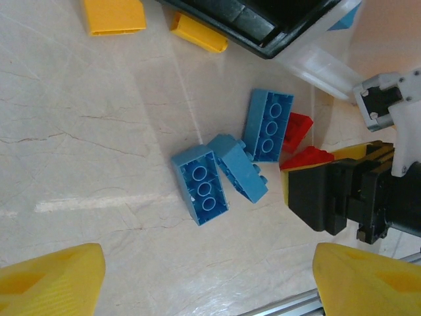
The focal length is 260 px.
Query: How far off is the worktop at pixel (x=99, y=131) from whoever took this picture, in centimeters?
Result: The camera is separated from the worktop at pixel (x=99, y=131) by 18.8 cm.
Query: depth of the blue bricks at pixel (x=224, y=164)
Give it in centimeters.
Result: The blue bricks at pixel (x=224, y=164) has a depth from the camera of 21.7 cm.
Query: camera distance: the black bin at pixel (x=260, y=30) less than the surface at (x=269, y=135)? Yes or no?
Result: yes
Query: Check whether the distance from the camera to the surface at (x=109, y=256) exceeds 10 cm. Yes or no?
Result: yes
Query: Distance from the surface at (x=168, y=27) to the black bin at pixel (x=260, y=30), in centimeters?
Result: Going straight from the black bin at pixel (x=260, y=30) to the surface at (x=168, y=27) covers 6.6 cm.
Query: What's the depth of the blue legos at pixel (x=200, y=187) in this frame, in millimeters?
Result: The estimated depth of the blue legos at pixel (x=200, y=187) from the camera is 222 mm.
